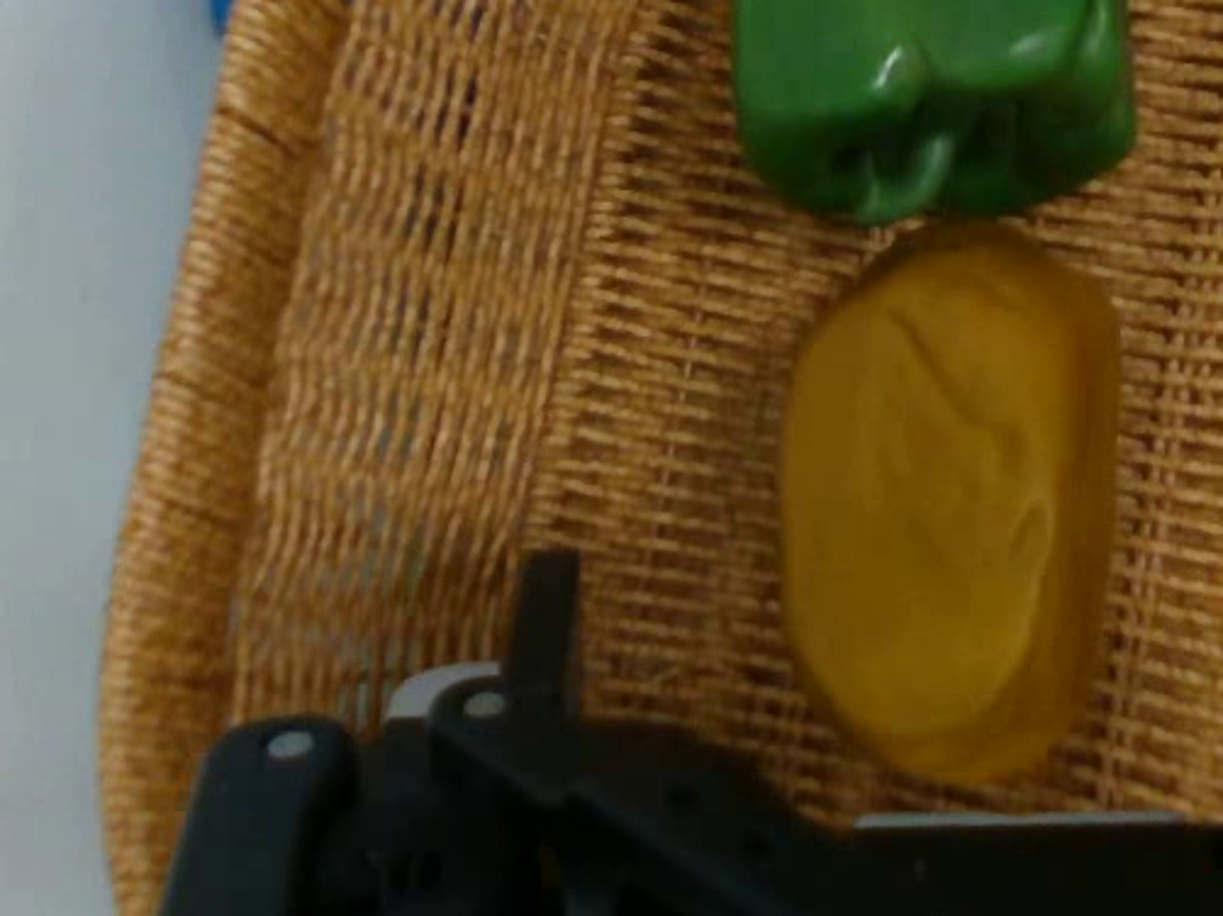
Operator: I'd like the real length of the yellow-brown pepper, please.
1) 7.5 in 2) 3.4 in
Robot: 2
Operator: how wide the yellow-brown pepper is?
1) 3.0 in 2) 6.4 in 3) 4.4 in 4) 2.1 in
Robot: 4
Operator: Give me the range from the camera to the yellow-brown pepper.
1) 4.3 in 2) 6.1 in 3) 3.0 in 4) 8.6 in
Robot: 4
